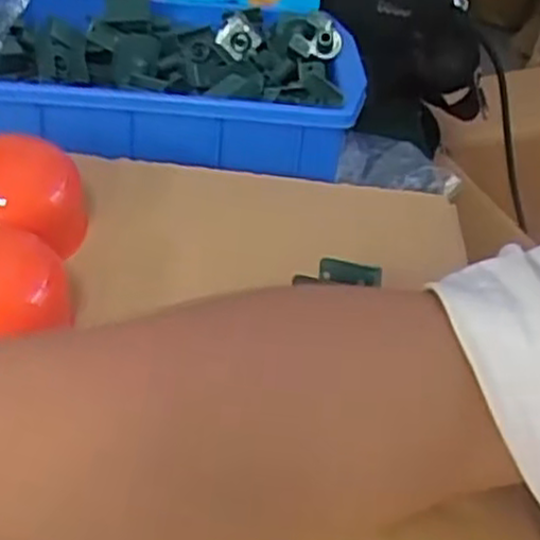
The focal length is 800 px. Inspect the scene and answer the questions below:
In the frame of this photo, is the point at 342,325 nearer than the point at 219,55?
Yes

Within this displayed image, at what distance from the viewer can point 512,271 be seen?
0.229 meters

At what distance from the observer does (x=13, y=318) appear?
0.288m

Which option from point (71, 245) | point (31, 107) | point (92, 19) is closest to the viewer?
point (71, 245)

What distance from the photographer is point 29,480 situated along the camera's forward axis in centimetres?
13.7

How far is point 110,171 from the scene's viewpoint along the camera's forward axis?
0.384 m

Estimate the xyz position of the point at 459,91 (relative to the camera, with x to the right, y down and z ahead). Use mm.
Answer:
(150, -141, 625)

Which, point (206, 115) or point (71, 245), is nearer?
point (71, 245)

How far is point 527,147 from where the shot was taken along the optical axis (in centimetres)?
74.0

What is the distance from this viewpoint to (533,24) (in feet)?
7.861

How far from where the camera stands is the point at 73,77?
1.591 ft

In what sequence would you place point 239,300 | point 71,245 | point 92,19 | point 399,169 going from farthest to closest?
point 92,19 → point 399,169 → point 71,245 → point 239,300

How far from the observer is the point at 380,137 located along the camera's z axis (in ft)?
1.648

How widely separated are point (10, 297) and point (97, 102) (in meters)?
0.145

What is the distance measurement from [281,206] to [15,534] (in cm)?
28.2

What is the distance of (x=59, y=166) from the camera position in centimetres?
34.2

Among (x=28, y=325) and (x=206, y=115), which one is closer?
(x=28, y=325)

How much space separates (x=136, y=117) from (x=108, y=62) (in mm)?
130

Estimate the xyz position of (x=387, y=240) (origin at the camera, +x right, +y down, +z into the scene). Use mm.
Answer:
(61, -16, 412)

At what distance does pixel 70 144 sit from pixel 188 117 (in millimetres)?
69

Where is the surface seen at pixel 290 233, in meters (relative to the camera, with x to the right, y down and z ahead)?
(0.010, -0.019, 0.413)

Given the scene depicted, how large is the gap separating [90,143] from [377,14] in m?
0.279

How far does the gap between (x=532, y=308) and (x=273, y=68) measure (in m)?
0.299
